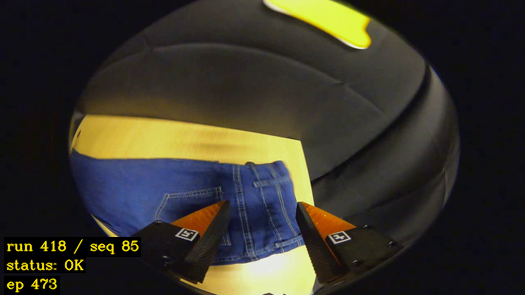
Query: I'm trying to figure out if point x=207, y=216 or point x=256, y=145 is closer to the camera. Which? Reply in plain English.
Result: Point x=207, y=216.
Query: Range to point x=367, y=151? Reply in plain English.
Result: 0.353 metres.
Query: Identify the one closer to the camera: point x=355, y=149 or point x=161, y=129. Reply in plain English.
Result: The closer one is point x=161, y=129.
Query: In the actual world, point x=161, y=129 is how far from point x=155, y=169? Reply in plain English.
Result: Straight line: 0.140 metres.
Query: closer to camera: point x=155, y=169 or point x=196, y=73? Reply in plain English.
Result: It's point x=196, y=73.
